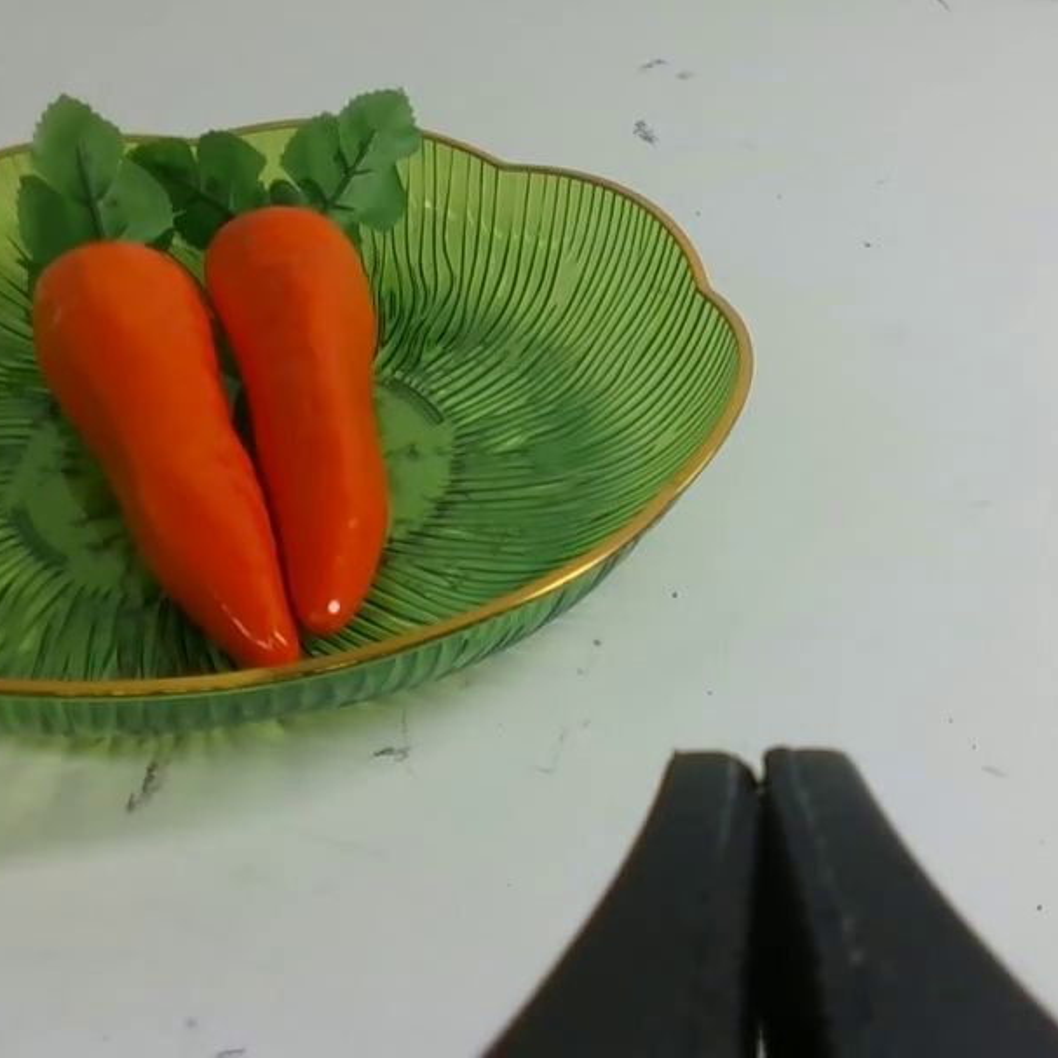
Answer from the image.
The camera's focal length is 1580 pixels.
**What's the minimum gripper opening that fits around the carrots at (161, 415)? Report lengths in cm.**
3.2

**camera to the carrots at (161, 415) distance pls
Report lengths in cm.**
35.7

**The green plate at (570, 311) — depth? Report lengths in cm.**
44.0

